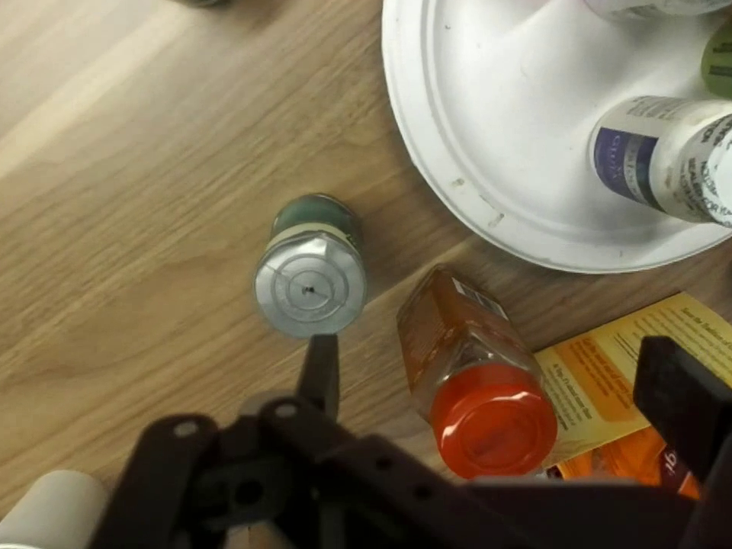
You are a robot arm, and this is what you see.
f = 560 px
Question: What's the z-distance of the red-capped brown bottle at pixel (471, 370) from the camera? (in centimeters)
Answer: The red-capped brown bottle at pixel (471, 370) sits about 20.2 cm away.

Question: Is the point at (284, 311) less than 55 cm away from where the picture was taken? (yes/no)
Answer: Yes.

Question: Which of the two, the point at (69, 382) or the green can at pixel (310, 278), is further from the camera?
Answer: the point at (69, 382)

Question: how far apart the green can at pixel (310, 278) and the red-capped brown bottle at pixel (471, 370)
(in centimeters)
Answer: Roughly 7.0 cm in a straight line.

